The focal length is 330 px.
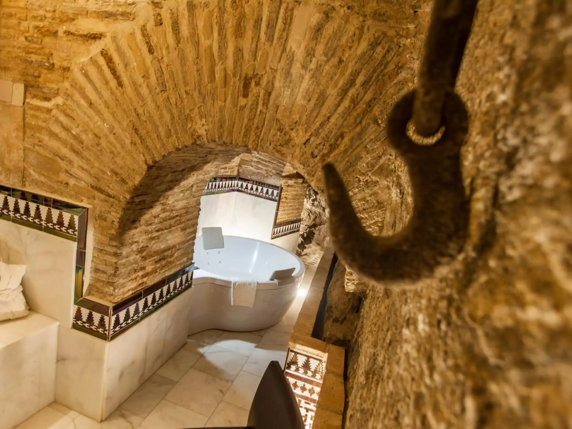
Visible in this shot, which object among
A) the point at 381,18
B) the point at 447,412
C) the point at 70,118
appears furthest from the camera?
the point at 70,118

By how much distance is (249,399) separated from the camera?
286 cm

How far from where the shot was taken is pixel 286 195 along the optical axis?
231 inches

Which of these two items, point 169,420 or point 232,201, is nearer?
point 169,420

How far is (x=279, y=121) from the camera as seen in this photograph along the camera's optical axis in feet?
4.79

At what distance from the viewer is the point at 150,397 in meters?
2.70

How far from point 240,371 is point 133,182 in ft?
7.21

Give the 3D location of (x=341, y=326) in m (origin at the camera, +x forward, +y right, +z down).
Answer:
(1.91, 0.33, 0.66)

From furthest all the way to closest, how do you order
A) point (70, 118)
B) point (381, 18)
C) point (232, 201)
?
point (232, 201), point (70, 118), point (381, 18)

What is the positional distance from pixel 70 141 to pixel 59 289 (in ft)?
3.55

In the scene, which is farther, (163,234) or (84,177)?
(163,234)

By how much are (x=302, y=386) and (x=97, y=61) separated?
2.24 meters

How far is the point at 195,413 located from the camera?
2.64m

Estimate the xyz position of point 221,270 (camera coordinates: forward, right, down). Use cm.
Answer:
(461, -92, 79)

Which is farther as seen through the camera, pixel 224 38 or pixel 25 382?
pixel 25 382

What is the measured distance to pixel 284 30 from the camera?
52.1 inches

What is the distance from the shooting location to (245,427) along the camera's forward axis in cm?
187

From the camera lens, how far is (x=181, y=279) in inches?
119

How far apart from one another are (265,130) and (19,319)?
2.31m

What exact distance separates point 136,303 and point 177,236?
619 mm

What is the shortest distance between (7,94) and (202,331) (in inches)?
109

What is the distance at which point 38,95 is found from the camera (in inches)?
80.2

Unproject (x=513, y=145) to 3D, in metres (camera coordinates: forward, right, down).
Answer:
(0.31, 0.21, -0.06)
